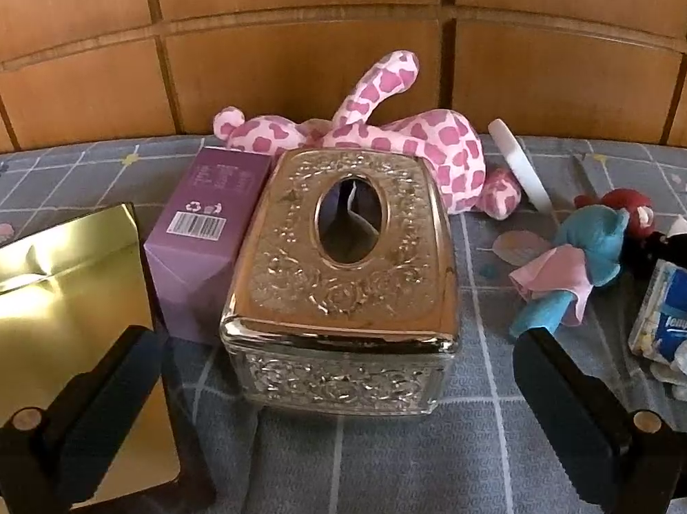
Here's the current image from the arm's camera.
How wide is the ornate metal tissue box at [346, 268] from the gripper's point of view?
=> The ornate metal tissue box at [346, 268] measures 11.7 centimetres across.
How far is the ornate metal tissue box at [346, 268] located from the gold foil bag at [29, 343]?
=> The 3D distance between the ornate metal tissue box at [346, 268] and the gold foil bag at [29, 343] comes to 30.3 centimetres.
distance camera the ornate metal tissue box at [346, 268]
=> The camera depth at the ornate metal tissue box at [346, 268] is 21.4 centimetres.
Where along the depth axis is the purple carton at [205, 233], counting from the camera?
=> The estimated depth of the purple carton at [205, 233] from the camera is 25.1 centimetres.
